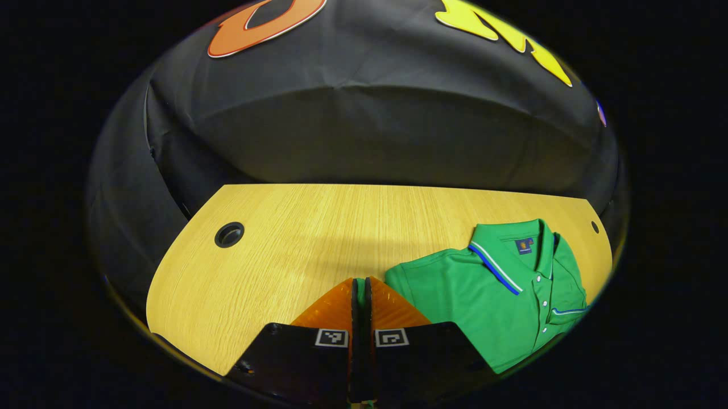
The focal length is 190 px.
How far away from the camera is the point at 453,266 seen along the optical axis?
176 mm

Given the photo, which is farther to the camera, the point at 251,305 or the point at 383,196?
the point at 383,196

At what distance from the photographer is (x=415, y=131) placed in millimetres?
231

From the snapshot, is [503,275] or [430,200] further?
[430,200]

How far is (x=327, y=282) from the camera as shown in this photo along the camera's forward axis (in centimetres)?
16.8

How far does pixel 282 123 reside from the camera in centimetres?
23.1

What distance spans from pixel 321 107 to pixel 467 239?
0.934 ft

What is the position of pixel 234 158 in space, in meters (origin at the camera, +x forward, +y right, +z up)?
(0.277, -0.249, 0.109)

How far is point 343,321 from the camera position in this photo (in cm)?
8.2

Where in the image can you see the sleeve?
(359, 287)

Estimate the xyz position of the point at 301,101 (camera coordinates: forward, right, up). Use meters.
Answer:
(0.205, -0.087, 0.170)

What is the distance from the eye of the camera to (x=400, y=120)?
0.220 meters

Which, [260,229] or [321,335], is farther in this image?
[260,229]

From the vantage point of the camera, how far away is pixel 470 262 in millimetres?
177

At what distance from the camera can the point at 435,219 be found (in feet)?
0.785

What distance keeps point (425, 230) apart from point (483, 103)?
0.761 feet

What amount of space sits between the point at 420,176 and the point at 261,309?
0.308m

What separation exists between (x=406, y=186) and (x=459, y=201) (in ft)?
0.312
